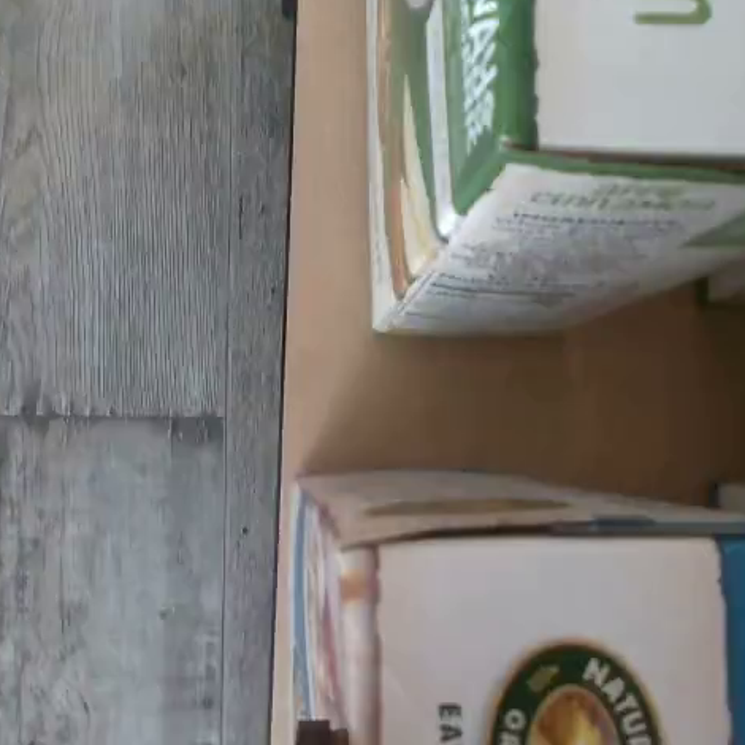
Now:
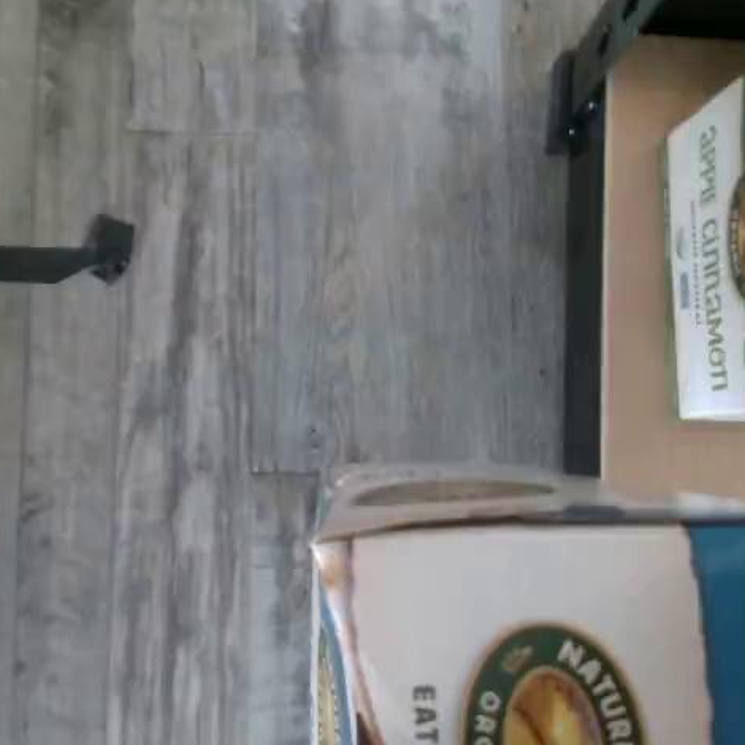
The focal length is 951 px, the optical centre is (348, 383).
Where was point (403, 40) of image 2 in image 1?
out of view
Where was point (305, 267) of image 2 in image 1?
out of view
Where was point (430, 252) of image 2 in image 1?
[137, 139]
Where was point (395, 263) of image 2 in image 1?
[93, 153]
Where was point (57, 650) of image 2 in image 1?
out of view
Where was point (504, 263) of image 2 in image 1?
[231, 154]
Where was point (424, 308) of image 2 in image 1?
[127, 209]
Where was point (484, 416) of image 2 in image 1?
[200, 344]
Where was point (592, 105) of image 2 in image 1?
out of view
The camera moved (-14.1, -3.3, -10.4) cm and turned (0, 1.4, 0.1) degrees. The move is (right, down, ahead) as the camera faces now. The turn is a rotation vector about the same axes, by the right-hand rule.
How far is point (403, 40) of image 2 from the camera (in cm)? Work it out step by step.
In image 1: out of view, so can't triangulate
Depth by eye ≈ 51.2 cm
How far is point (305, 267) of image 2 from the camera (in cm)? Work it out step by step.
In image 1: out of view, so can't triangulate
Depth by eye ≈ 50.0 cm
